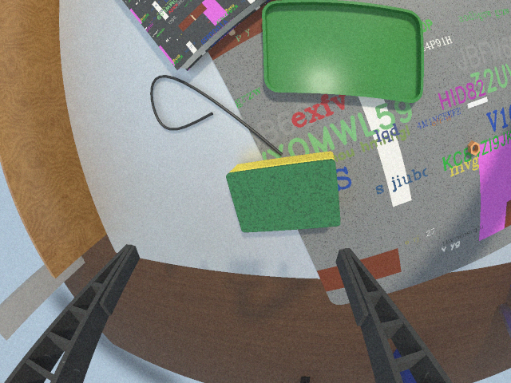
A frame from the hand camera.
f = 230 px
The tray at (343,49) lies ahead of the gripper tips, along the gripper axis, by 130 mm.
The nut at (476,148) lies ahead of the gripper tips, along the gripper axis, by 89 mm.
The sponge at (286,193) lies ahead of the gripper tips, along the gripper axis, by 107 mm.
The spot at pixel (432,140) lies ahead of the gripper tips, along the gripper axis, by 106 mm.
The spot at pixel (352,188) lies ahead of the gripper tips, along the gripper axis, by 122 mm.
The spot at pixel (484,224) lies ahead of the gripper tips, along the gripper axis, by 75 mm.
